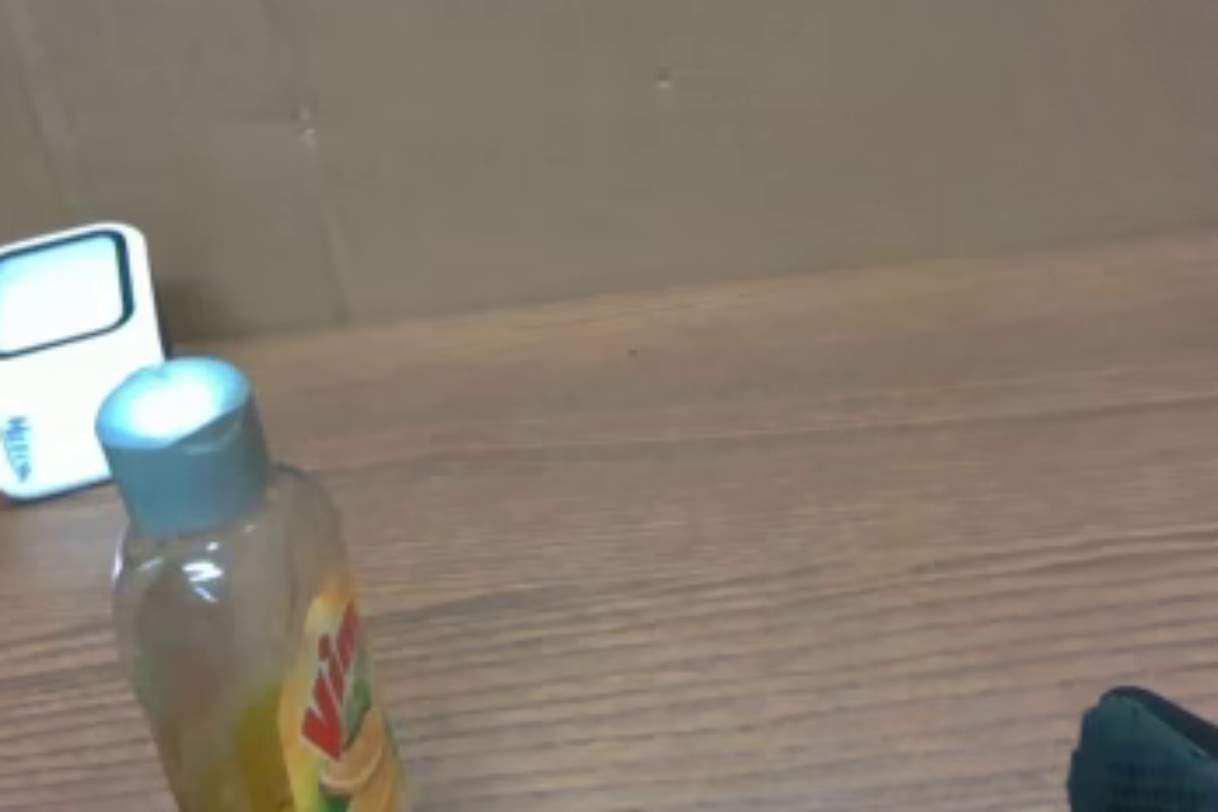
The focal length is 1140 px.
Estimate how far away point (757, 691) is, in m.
0.351
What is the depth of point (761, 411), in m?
0.501
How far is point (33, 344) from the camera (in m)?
0.526
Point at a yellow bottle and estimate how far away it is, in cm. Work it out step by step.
Location: (236, 593)
Endpoints: (140, 706), (361, 638)
Apparent span = √((361 - 140)² + (706 - 638)²) = 231 px
Physical span ≈ 4.8 cm
Depth = focal length · physical span / apparent span = 1140 · 4.8 / 231 = 23.7 cm
